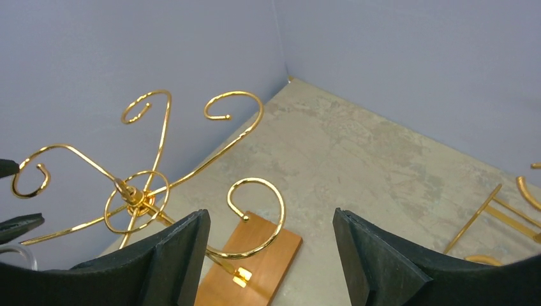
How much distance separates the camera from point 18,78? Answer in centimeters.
~37.4 centimeters
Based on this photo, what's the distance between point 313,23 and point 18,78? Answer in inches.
~19.9 inches
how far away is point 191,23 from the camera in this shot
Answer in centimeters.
~50.7 centimeters
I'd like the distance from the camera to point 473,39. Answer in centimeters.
~38.7 centimeters
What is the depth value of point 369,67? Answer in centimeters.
~55.6 centimeters
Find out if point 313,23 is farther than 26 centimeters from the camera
Yes
